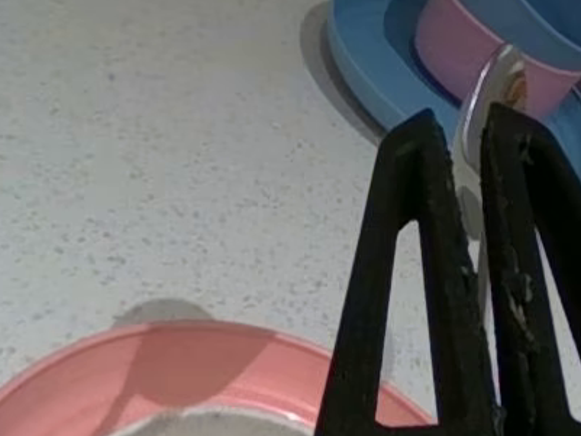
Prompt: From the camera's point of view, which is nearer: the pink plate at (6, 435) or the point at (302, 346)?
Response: I'd say the pink plate at (6, 435).

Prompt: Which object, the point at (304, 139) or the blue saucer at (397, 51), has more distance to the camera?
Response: The blue saucer at (397, 51) is more distant.

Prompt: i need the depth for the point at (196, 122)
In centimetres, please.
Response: Around 47.1 cm.

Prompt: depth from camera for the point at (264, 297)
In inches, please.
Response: Somewhere near 16.0 in.

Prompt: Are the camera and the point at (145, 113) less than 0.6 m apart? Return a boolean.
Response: True

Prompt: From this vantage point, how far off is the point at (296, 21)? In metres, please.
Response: 0.587 m or so.

